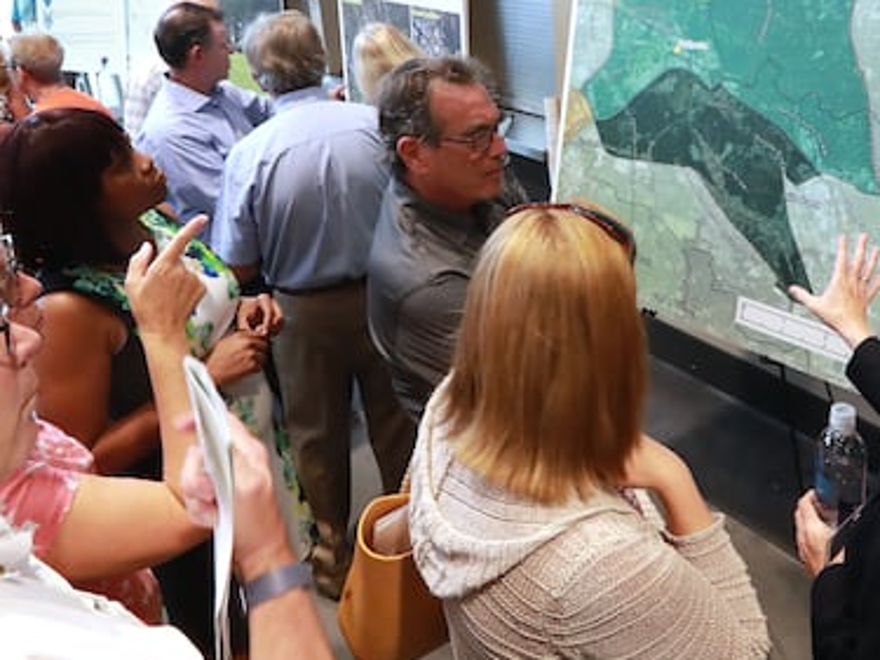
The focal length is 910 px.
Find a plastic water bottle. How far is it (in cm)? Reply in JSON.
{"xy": [841, 466], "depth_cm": 140.2}
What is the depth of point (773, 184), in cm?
126.6
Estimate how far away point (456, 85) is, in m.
1.190
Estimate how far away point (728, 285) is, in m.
1.355
